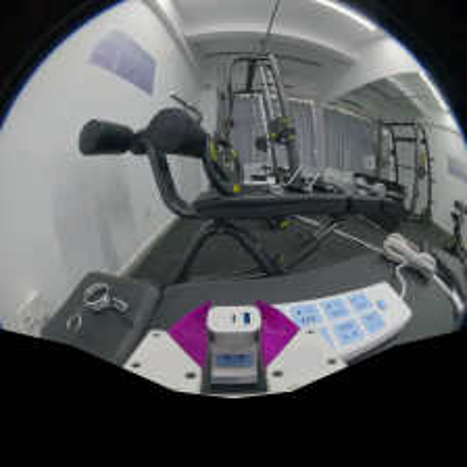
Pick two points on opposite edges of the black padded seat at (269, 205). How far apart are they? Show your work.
Real size ~ 8.5 cm
Edges: (269, 192), (269, 215)
Size in the image = 215 - 192 = 23 px
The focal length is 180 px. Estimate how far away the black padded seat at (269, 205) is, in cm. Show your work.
Depth = focal length * real size / size in the image = 180 * 8.5 / 23 = 66.5 cm
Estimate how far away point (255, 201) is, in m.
0.65
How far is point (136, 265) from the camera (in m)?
1.25
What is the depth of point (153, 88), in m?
1.16
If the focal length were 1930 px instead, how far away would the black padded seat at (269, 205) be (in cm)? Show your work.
Depth = focal length * real size / size in the image = 1930 * 8.5 / 23 = 713.3 cm
